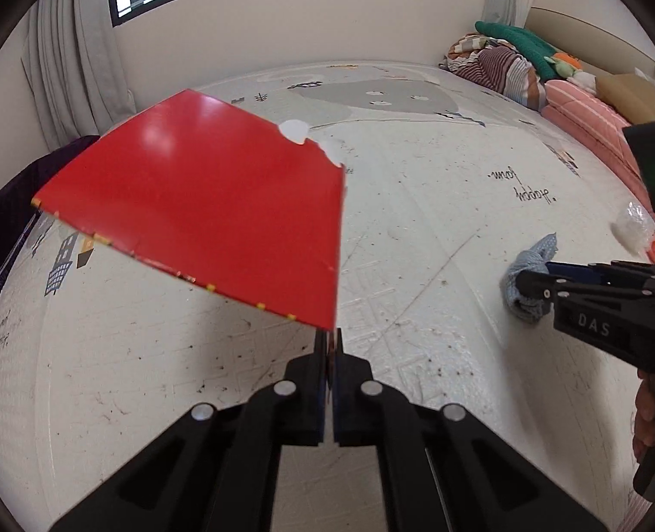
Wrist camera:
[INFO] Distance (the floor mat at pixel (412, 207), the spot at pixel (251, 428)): 21.5 centimetres
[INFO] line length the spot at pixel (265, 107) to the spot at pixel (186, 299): 43.4 centimetres
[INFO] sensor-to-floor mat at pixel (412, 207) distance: 22.4 centimetres
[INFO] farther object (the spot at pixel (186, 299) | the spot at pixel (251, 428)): The spot at pixel (186, 299)
